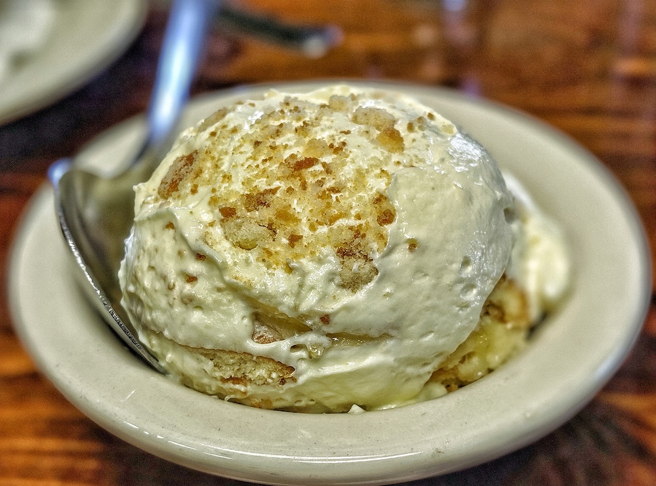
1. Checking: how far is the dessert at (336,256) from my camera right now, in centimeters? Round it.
19 cm
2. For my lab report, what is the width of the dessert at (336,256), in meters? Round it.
0.09 m
